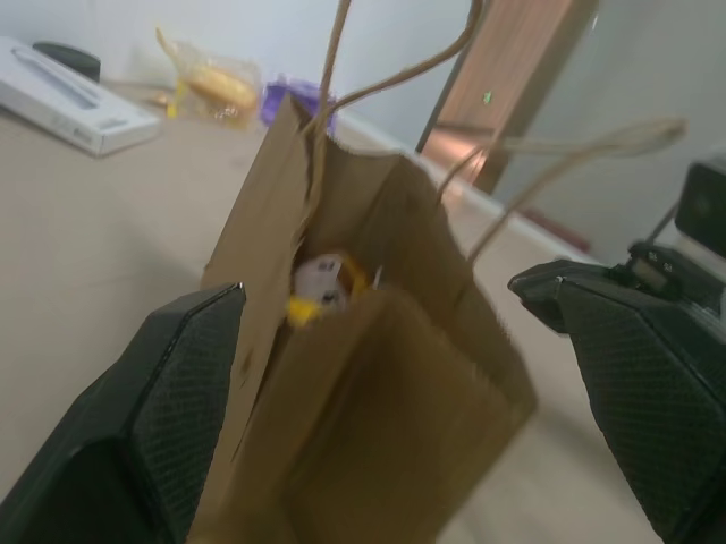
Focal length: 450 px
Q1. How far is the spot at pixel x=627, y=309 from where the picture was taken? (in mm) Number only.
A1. 76

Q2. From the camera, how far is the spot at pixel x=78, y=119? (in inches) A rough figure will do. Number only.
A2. 16

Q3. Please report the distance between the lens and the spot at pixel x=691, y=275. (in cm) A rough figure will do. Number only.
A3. 22

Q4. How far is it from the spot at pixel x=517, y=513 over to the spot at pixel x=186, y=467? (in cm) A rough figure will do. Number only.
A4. 24

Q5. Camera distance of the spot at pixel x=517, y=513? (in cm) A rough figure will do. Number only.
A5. 25

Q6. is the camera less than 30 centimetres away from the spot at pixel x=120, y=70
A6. Nope.

